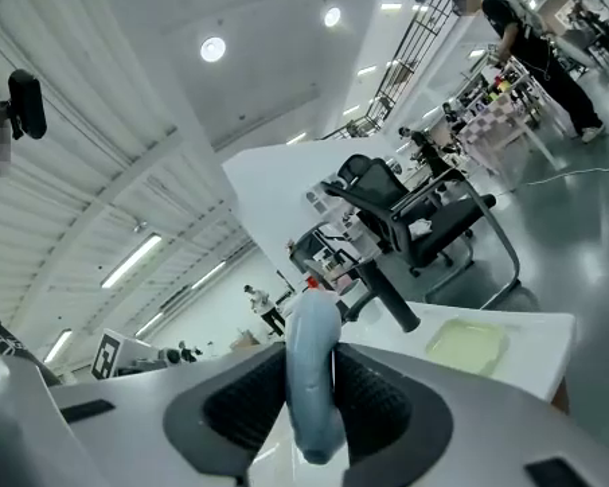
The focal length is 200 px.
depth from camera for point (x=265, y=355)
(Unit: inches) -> About 3.5 inches from the camera.
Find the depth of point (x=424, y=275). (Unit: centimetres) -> The camera is 162.5 centimetres from point (x=424, y=275).
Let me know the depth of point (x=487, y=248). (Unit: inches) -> Estimated at 44.2 inches.
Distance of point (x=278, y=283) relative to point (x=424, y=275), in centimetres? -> Somewhere around 395.2 centimetres.
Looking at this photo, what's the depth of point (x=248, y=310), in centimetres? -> 491.1 centimetres or so.
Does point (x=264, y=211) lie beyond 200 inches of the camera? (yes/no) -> no
